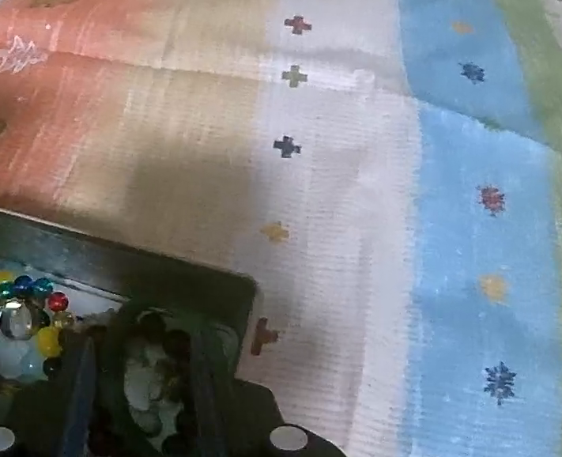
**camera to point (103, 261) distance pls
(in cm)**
The depth is 18.2 cm.

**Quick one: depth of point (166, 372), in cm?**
It's roughly 20.8 cm from the lens.

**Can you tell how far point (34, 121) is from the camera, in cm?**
I'd say 26.1 cm.

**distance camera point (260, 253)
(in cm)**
Roughly 25.0 cm.

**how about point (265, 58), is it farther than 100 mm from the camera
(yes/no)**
yes

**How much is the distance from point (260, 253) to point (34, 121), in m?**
Roughly 0.157 m.

